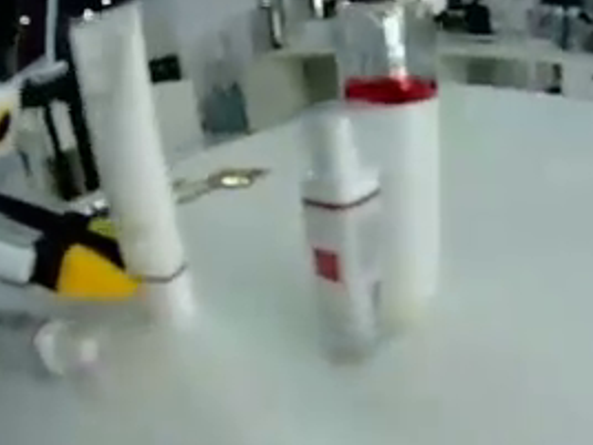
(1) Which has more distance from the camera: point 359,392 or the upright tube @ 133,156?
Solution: The upright tube @ 133,156.
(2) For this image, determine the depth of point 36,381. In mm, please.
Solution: 245 millimetres.
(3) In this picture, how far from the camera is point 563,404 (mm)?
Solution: 173 millimetres.
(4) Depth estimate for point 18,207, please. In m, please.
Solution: 0.269 metres.
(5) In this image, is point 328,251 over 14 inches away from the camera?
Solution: No.
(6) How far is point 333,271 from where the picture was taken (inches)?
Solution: 8.2 inches.
